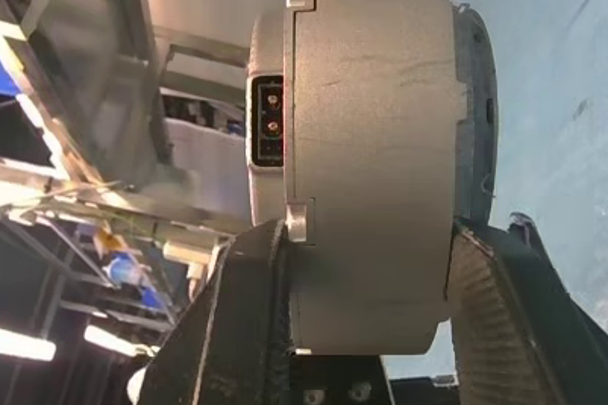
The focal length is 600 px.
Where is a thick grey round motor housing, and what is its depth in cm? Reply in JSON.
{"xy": [372, 156], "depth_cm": 9.1}
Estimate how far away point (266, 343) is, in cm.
6.7
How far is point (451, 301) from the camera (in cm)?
9.3
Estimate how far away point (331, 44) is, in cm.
9.5
